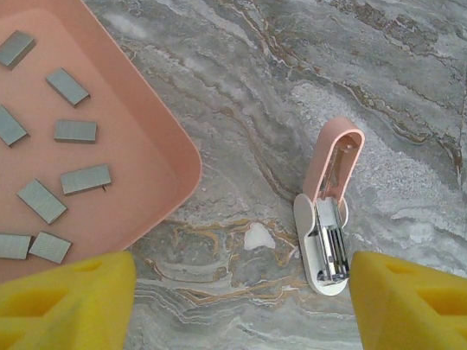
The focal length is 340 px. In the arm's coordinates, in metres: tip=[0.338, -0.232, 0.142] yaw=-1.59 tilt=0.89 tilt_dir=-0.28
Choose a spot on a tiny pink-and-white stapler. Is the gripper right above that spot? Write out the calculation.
Tiny pink-and-white stapler: pixel (321, 211)
Spot straight below the gripper: (180, 279)
Offset right in the image: about 0.085 m
Offset up in the image: about 0.042 m
Image right, in the arm's axes = (cos(yaw), sin(yaw)) = (cos(-1.59), sin(-1.59)) = (-0.019, -1.000)
Image up, in the arm's axes = (-sin(yaw), cos(yaw)) = (1.000, -0.019)
Move = offset right * image right + offset up * image up = 0.085 * (-0.019, -1.000) + 0.042 * (1.000, -0.019) = (0.040, -0.086) m
Target = tip + move = (0.338, -0.232) + (0.040, -0.086) = (0.378, -0.318) m
Distance to move = sqrt(0.040^2 + (-0.086)^2) = 0.095 m
Lined up (within 0.02 m)? 0.095 >= 0.02, so no
